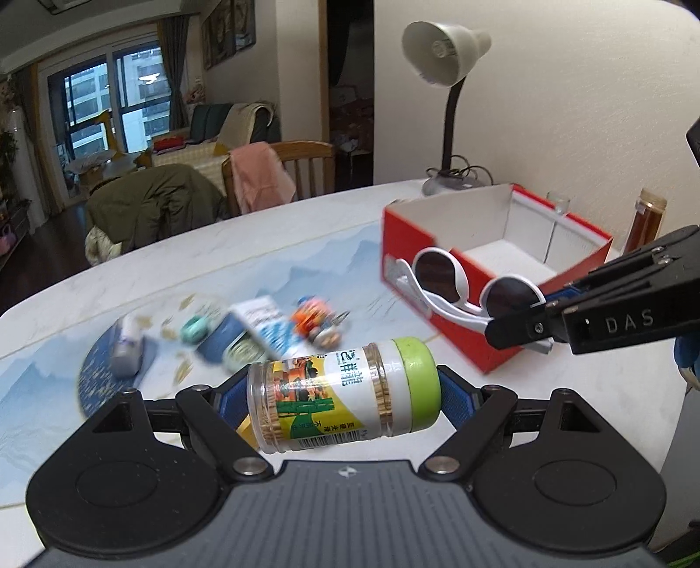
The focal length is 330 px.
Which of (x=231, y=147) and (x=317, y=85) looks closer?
(x=317, y=85)

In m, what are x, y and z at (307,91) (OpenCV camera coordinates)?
(-0.259, -1.335, 1.888)

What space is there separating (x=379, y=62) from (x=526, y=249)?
97.1 cm

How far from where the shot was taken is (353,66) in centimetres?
394.8

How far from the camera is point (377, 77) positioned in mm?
1072

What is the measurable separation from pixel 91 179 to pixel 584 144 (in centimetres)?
354.1

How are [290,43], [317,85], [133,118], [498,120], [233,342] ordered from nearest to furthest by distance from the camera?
[233,342], [498,120], [290,43], [317,85], [133,118]

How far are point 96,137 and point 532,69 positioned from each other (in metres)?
4.92

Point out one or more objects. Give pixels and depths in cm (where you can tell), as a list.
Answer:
- open red box (516, 244): 53.1 cm
- desk lamp (446, 70): 48.5 cm
- amber jar (647, 218)
- sunglasses (463, 286): 19.7 cm
- clear toothpick jar (341, 395)

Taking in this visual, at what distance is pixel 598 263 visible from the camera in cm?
35.2

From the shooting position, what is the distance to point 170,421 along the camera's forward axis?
0.09 metres

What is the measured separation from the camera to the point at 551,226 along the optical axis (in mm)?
449

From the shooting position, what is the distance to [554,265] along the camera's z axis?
1.533ft

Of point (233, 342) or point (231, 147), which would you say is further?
point (231, 147)

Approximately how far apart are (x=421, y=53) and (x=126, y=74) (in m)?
4.70

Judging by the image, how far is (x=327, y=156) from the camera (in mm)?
1204

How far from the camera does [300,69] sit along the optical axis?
1.77 meters

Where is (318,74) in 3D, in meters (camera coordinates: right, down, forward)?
(-0.188, -1.465, 1.854)
